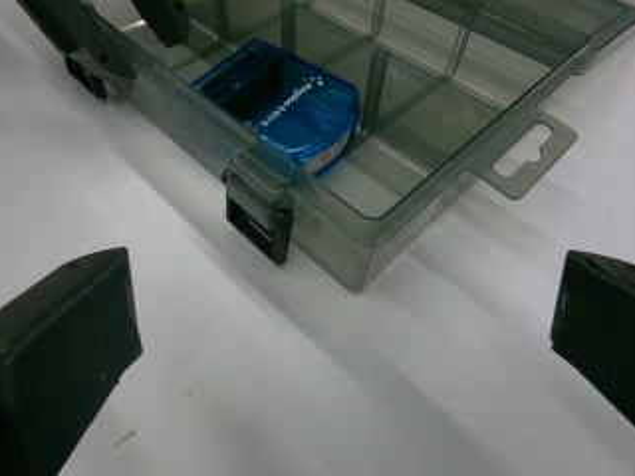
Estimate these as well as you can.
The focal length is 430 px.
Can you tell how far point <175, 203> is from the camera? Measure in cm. about 16.0cm
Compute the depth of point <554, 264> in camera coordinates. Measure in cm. about 15.3cm
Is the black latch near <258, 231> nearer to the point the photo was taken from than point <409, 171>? yes
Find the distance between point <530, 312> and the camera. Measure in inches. about 5.6in
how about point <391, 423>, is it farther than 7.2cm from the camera yes
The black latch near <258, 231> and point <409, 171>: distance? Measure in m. about 0.070m
